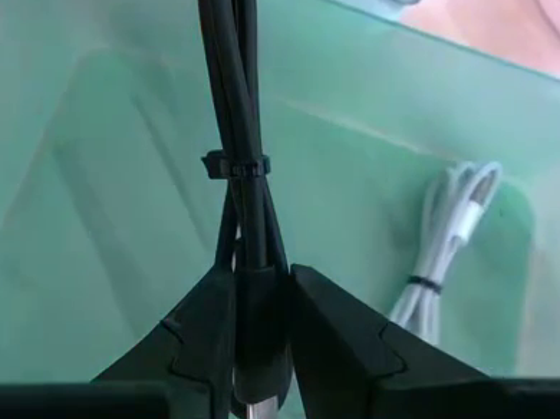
How much space is there between your fingertips and the bin seen at x=28, y=213? (Unit: cm)
13.7 centimeters.
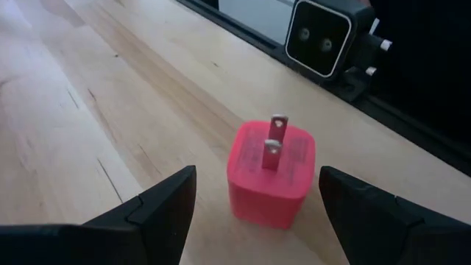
How much space is there between your fingertips and the pink plug seen at x=271, y=173? (Unit: cm)
1.0 centimeters.
